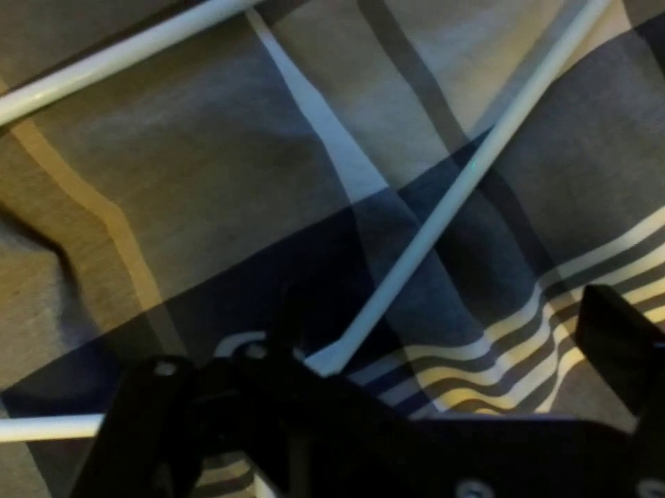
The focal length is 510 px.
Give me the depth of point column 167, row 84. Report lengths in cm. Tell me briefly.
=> In this image, the depth of point column 167, row 84 is roughly 16 cm.
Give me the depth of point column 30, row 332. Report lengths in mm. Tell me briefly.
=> The distance between the lens and point column 30, row 332 is 178 mm.
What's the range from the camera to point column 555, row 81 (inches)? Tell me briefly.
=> In camera coordinates, point column 555, row 81 has a depth of 7 in.
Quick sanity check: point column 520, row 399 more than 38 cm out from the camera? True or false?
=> false
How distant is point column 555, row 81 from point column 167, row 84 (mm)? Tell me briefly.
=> The estimated distance from point column 555, row 81 to point column 167, row 84 is 132 mm.
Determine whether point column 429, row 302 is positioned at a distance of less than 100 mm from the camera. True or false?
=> false
